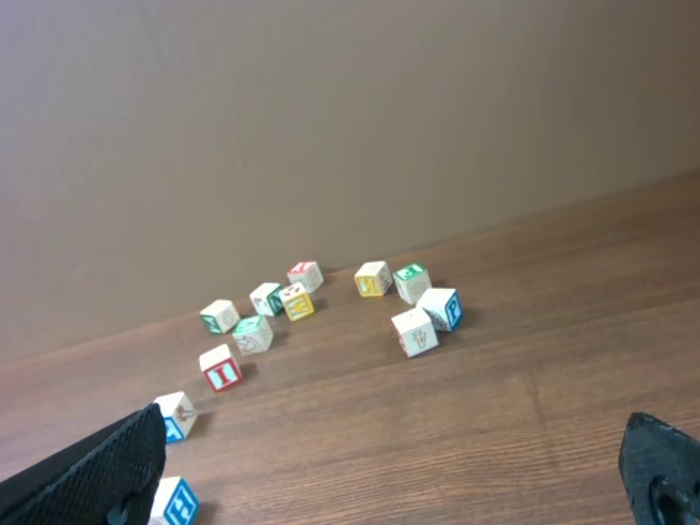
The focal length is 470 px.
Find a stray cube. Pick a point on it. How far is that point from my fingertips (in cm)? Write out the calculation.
Where the fingertips would meet: pixel (392, 435), depth: about 9.5 cm
Stray cube: pixel (175, 407), depth: about 41.4 cm
Ahead = object depth - fingertip depth = 41.4 - 9.5 = 31.9 cm
Right of the fingertips: about -19.2 cm
Down from the fingertips: about 9.4 cm
Straight-line distance = sqrt(ahead^2 + right^2 + down^2) = sqrt(31.9^2 + (-19.2)^2 + 9.4^2) = 38.4 cm
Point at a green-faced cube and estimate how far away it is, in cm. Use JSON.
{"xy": [413, 277], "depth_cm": 50.0}
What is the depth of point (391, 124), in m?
0.57
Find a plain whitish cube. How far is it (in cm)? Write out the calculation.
Location: (413, 323)
Edge pixels: (407, 311), (423, 350)
Apparent span = sqrt((423 - 407)^2 + (350 - 311)^2) = 42 px
Actual span: about 3.8 cm
Distance from the camera = focal length * actual span / apparent span = 470 * 3.8 / 42 = 42.5 cm
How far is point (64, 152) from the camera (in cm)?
57.5
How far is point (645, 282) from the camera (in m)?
0.43
